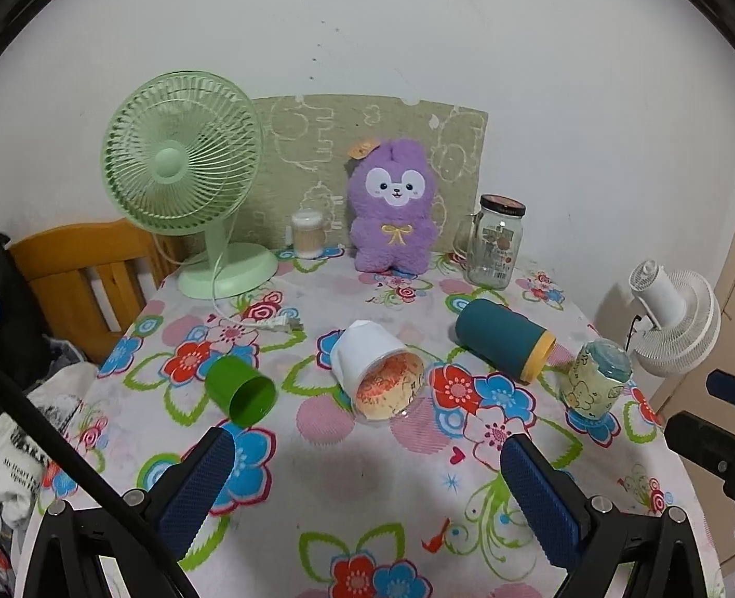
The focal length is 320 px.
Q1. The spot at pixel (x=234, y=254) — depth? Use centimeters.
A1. 51.5 cm

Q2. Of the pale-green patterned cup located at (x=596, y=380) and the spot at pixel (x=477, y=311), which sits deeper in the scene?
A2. the spot at pixel (x=477, y=311)

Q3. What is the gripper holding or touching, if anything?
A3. The gripper isn't holding anything.

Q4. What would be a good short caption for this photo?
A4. Cups, a green fan and a purple plush toy on a floral tablecloth

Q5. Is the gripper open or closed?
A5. Open

